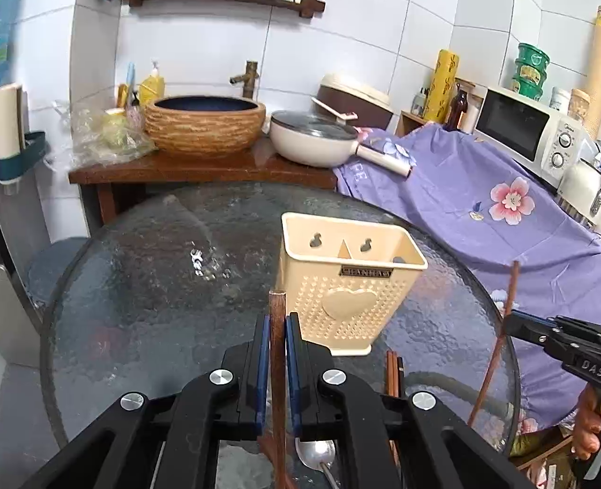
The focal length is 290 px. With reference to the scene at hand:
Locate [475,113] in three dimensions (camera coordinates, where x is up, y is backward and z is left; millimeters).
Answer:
(531, -936, -725)

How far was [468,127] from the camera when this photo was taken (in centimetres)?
97.6

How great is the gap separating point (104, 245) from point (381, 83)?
1264 mm

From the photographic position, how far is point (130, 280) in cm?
37.4

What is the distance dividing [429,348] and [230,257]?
34.7 cm

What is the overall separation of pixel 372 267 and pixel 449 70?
3.985 feet

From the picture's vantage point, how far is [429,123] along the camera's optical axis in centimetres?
106.9

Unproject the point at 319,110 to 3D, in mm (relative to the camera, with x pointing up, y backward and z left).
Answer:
(513, -1026, -78)

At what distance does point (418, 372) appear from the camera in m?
0.345

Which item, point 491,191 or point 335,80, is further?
point 335,80

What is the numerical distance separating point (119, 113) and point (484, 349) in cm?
119.5

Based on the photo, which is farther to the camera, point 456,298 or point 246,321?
point 456,298

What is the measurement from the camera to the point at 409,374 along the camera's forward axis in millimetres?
341

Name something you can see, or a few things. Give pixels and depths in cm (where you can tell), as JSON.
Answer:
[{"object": "cream plastic utensil holder", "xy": [346, 288], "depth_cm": 27.3}, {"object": "dark wooden chopstick", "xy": [279, 383], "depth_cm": 11.3}, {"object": "metal spoon", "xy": [318, 453], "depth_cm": 22.9}, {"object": "round textured glass table", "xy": [148, 288]}]

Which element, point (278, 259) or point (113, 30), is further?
point (113, 30)

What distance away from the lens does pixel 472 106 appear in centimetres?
94.1

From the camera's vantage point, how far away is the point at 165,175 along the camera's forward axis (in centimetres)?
69.9

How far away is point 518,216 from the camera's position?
69.5 centimetres
